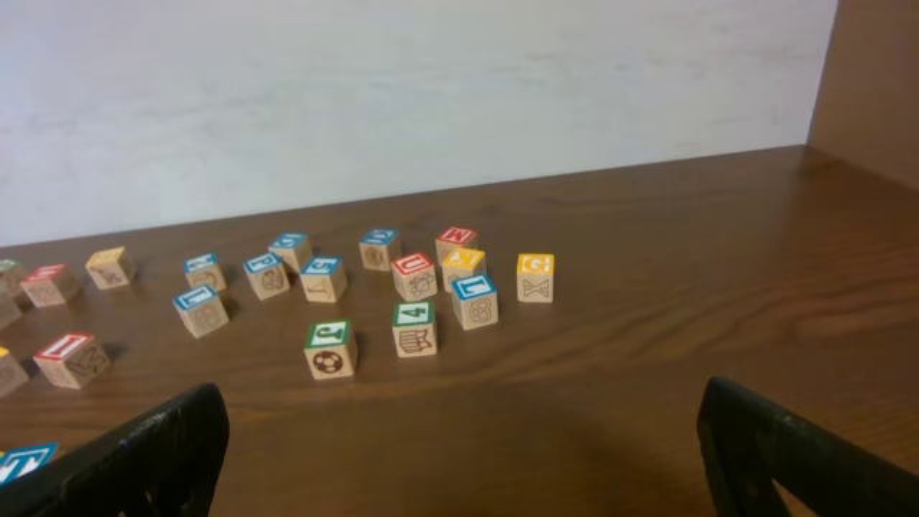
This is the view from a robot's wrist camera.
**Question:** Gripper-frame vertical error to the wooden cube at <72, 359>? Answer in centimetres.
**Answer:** 14.4cm down

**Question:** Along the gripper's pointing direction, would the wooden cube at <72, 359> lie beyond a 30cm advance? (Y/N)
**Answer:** N

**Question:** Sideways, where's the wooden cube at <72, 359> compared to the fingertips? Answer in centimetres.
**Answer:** 28.9cm to the left

